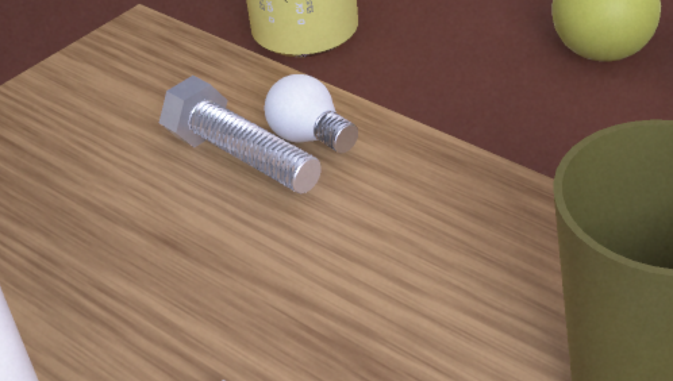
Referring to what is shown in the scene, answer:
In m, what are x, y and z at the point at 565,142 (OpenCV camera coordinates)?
(0.120, -0.025, 0.556)

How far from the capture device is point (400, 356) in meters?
0.457

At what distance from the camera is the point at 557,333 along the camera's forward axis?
18.06 inches

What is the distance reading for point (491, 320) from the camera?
0.467 m

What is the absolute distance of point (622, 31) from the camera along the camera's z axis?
0.573m

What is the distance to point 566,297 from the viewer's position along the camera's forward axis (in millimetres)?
391

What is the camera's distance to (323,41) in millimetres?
624

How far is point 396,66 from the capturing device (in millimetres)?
621

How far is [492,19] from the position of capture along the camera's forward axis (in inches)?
25.62

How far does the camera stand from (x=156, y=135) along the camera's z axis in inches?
23.18
